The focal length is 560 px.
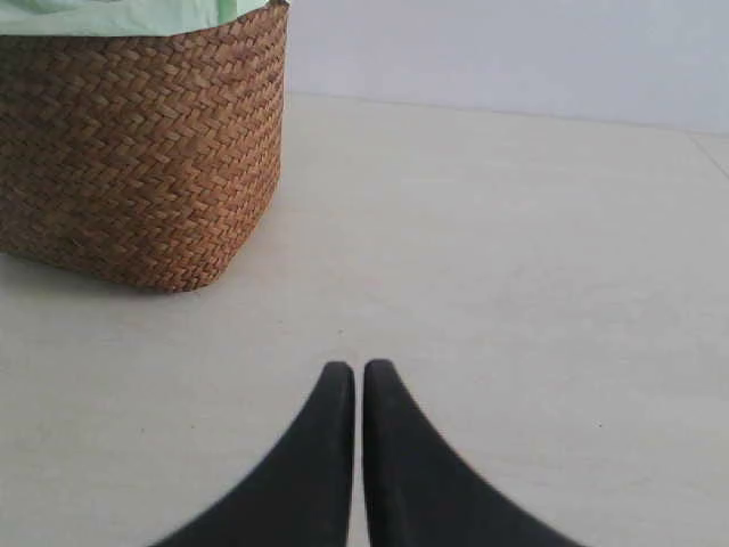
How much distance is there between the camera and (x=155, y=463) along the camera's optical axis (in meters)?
0.27

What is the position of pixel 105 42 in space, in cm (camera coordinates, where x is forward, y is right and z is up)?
(26.1, -11.9, 9.6)

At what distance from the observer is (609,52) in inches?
24.51

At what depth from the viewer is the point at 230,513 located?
0.213 ft

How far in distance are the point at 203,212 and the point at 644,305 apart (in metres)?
0.31

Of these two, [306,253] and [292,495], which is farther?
[306,253]

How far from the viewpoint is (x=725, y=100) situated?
0.65m

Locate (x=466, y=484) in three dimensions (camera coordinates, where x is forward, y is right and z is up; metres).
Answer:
(0.073, 0.013, -0.030)

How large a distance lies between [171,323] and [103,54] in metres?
0.16

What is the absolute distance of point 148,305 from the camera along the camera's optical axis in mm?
358

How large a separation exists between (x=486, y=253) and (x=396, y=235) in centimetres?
7.1

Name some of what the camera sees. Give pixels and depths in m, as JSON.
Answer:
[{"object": "brown woven wastebasket", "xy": [137, 148], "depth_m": 0.293}]

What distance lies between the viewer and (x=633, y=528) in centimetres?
27.5

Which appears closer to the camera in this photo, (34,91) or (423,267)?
(34,91)

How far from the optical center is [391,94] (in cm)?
66.4

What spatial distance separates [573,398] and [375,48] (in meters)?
0.45

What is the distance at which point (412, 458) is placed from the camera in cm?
7.9
